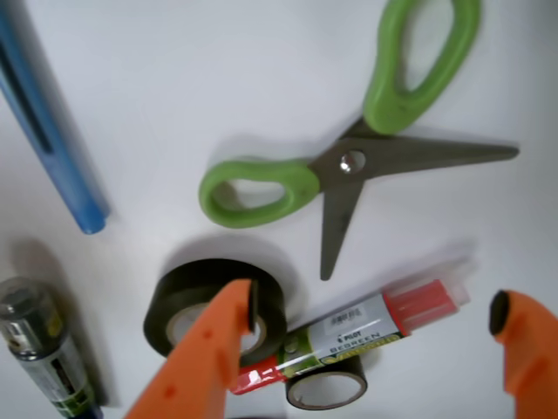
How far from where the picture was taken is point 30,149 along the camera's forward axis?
97 mm

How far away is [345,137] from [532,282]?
13.5 cm

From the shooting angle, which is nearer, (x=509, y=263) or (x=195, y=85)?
(x=195, y=85)

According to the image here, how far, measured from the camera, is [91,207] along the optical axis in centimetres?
10.3

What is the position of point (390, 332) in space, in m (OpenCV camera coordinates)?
(0.046, 0.053, 0.135)

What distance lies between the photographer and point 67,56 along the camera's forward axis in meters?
0.083

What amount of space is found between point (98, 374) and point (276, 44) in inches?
7.84

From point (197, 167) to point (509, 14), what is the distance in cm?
10.7

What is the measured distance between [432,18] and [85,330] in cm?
19.4

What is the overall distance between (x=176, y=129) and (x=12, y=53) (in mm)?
45

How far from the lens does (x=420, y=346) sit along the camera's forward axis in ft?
0.600

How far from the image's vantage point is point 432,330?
0.568 feet

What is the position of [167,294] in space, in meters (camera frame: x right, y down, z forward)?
(-0.049, 0.032, 0.121)

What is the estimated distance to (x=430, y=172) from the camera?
0.372 feet

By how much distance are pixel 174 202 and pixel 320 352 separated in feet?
0.325

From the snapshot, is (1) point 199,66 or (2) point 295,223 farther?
(2) point 295,223

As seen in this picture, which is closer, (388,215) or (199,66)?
(199,66)

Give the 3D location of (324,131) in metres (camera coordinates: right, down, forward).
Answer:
(0.012, -0.029, 0.102)

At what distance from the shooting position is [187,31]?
83mm

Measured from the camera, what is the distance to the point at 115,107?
0.092m

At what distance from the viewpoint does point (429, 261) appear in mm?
140
